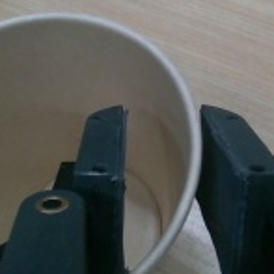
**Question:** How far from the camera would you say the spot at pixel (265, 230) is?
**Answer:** 3.0 inches.

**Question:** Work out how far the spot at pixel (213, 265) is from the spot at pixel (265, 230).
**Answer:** 3.2 inches.

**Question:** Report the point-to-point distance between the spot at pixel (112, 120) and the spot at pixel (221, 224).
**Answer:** 1.3 inches.

